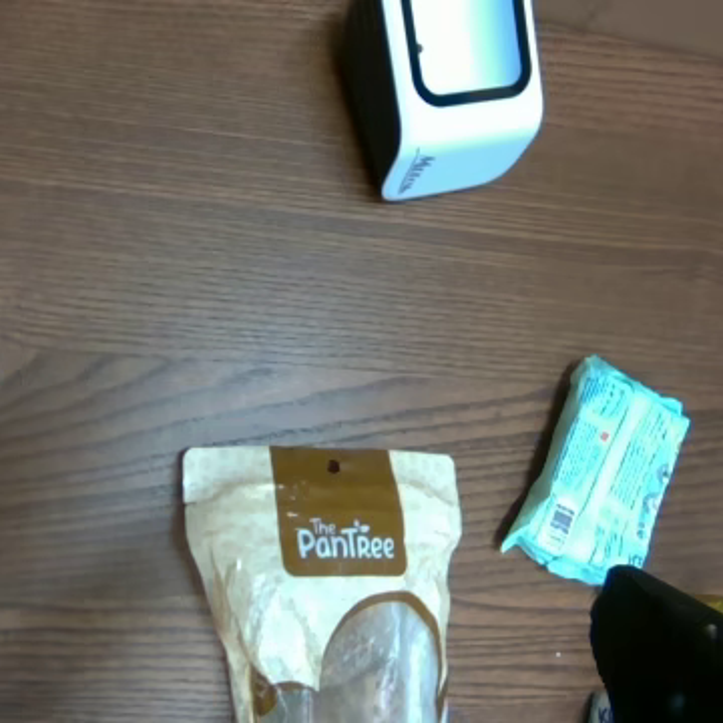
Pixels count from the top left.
Suppose the picture is rotated 360 degrees. Which side of the gripper would the white barcode scanner then be on, right or left?
Answer:
Right.
Of the white barcode scanner and the teal packet at pixel (587, 519), how many sit further left in the photo than the teal packet at pixel (587, 519): none or one?
Answer:
One.
The arm nudges the teal packet at pixel (587, 519) directly toward the tan snack pouch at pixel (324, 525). In which image direction does the teal packet at pixel (587, 519) move, right or left?
Answer:
Left.
Scanning the photo from top to bottom, which of the white barcode scanner or the tan snack pouch would you reach last?
Answer:
The tan snack pouch.
